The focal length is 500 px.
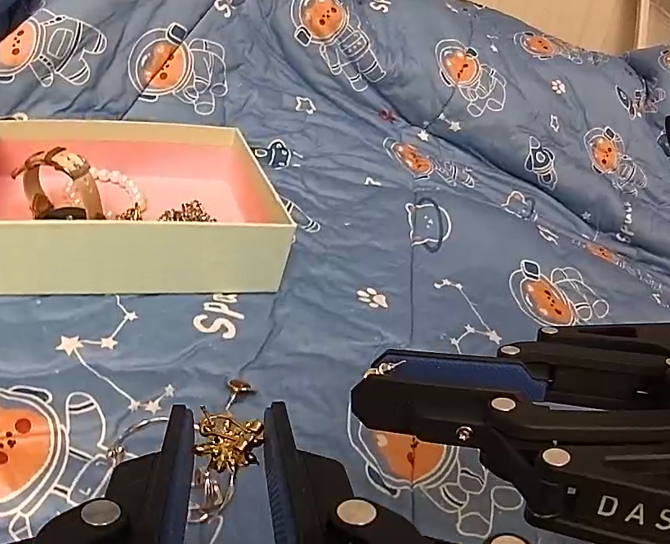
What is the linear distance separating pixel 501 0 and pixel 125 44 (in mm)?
1221

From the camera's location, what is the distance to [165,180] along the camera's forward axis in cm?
38.8

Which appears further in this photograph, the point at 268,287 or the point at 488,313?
the point at 488,313

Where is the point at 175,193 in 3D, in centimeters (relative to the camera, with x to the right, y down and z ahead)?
(-12.3, -6.2, 37.5)

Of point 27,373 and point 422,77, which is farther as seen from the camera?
point 422,77

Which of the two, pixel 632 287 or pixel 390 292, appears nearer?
pixel 390 292

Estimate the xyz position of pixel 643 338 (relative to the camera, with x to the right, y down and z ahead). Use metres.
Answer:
(0.118, 0.023, 0.162)

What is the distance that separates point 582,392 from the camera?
16.1 centimetres

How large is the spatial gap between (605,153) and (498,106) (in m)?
0.203

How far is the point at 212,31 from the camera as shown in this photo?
1.498 ft

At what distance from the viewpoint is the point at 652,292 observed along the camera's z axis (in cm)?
47.6

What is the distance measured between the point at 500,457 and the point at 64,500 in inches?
6.17

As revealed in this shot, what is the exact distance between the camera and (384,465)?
23.6 centimetres

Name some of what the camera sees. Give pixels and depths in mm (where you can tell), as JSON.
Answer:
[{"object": "watch", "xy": [62, 185]}, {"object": "small stud", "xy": [239, 390], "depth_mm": 238}, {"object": "blue space-print quilt", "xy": [397, 246], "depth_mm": 407}]

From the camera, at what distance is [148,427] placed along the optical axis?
0.204 meters

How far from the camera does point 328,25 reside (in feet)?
1.718

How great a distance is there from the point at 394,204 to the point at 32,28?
0.367m

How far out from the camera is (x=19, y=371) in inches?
7.81
